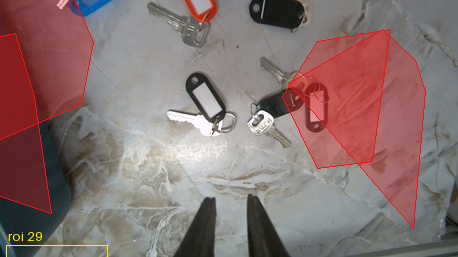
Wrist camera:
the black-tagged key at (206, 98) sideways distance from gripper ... left: 0.025m
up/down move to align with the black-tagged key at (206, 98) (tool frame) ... up: 0.021m
